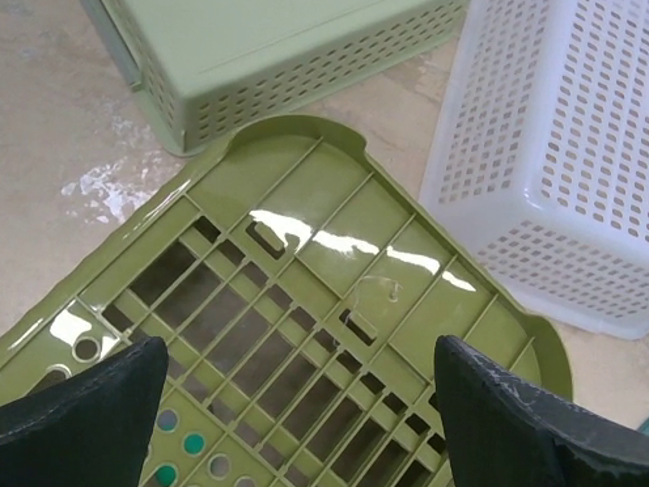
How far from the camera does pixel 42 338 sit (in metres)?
0.219

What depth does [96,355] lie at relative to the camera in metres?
0.222

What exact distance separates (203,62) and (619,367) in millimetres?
443

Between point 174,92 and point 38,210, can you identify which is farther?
point 38,210

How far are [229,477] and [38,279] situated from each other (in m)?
0.221

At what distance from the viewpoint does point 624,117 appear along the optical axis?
15.22 inches

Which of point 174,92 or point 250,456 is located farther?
point 174,92

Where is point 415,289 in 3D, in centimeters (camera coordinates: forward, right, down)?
(26.4, 4.7, 2.4)

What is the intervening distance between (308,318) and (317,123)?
3.80 inches

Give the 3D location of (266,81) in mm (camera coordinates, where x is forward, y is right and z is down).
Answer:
(358, -41, -112)

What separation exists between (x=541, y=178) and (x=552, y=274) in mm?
98

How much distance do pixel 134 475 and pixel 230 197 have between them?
5.95 inches

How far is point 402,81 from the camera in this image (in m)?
0.457

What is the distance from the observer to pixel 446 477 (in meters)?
0.250

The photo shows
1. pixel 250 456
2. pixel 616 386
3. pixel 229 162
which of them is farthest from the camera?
pixel 616 386

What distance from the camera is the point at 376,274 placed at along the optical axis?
0.260m

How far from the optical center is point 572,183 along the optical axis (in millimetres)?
361

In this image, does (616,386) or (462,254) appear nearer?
(462,254)

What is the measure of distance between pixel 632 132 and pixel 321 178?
0.893 ft

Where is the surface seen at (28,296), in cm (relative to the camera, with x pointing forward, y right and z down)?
(35.3, -20.8, 3.7)

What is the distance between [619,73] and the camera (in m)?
0.394

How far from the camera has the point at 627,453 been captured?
0.065 metres

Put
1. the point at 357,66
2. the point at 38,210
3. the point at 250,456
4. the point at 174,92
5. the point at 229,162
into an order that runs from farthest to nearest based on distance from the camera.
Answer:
the point at 357,66 > the point at 38,210 > the point at 174,92 > the point at 229,162 > the point at 250,456
